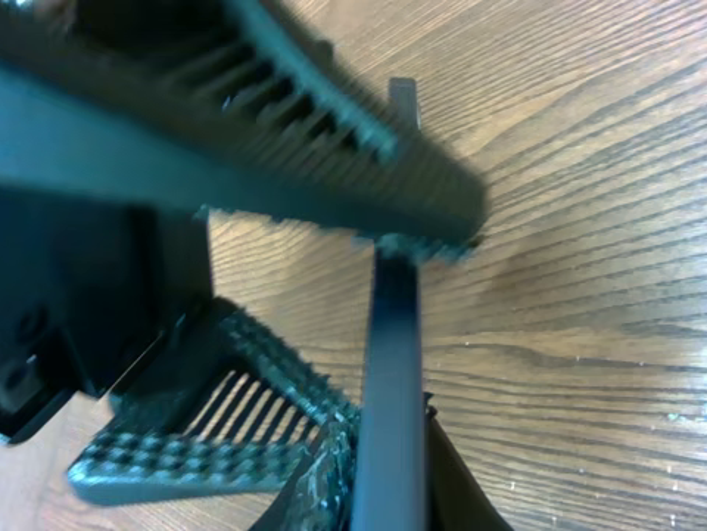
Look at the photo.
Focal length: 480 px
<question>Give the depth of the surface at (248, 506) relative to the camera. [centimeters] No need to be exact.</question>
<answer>around 33 cm</answer>
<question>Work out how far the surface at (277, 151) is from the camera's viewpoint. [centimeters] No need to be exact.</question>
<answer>around 6 cm</answer>
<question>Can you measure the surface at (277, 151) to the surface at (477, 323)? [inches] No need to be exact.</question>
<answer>around 7 in</answer>
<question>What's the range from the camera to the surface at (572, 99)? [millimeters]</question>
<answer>around 223 mm</answer>
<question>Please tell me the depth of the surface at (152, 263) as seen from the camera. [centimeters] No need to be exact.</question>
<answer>around 13 cm</answer>
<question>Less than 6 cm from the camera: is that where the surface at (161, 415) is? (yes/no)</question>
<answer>no</answer>
